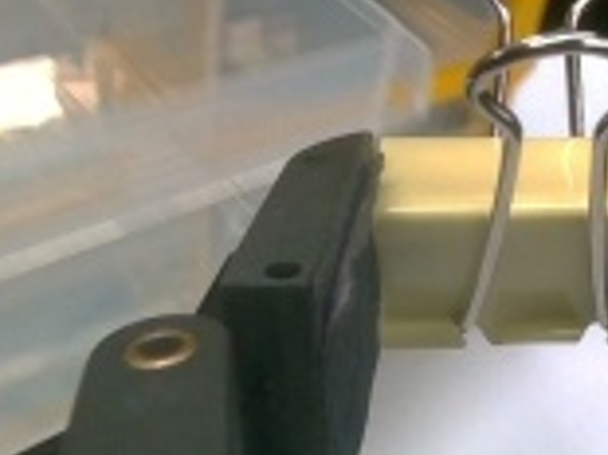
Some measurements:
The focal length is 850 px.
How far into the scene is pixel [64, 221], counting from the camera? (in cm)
~17.9 cm
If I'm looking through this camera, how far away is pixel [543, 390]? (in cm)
~35.5 cm
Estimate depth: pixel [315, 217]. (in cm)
~8.1 cm
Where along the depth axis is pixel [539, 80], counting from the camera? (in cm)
~54.2 cm
